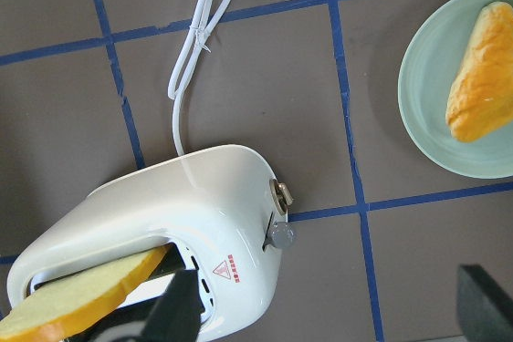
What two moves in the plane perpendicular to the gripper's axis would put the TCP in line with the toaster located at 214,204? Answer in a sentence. The gripper should go 76 mm to the left and 27 mm down.
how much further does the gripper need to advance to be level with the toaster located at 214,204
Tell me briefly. About 175 mm along the axis.
